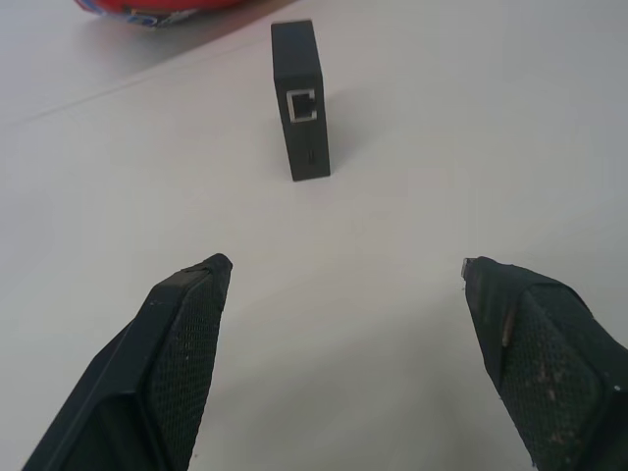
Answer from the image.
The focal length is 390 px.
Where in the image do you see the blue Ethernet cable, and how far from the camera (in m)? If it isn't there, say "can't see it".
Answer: can't see it
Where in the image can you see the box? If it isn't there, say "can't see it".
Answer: (299, 98)
